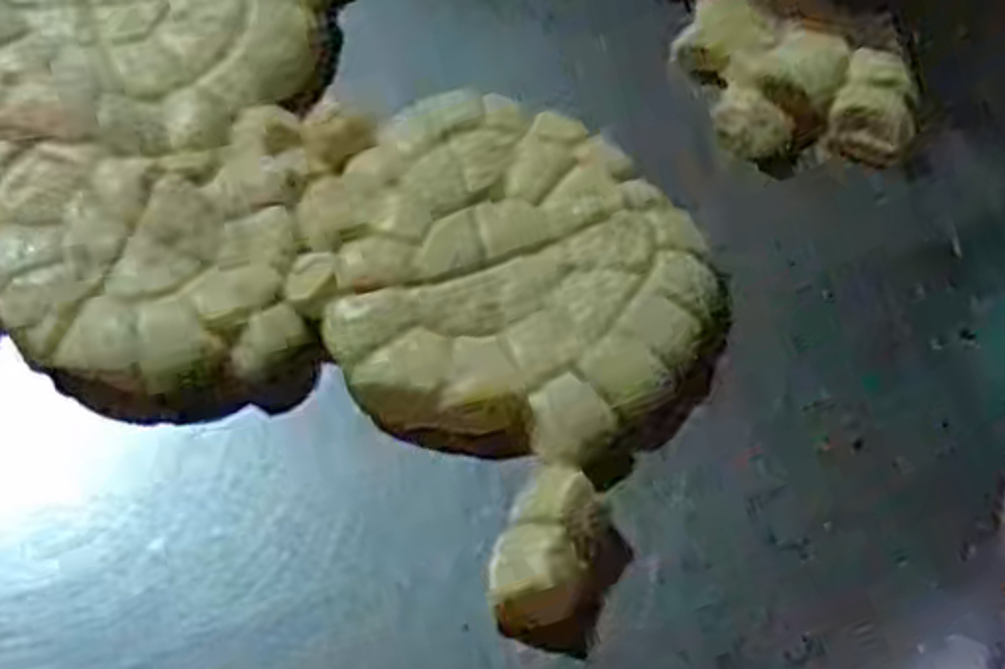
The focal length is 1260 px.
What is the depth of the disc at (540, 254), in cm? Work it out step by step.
Edge pixels: (297, 284), (723, 284)
Physical size ~ 22.1 cm
Apparent size = 723 - 297 = 426 px
Depth = focal length * physical size / apparent size = 1260 * 22.1 / 426 = 65.4 cm
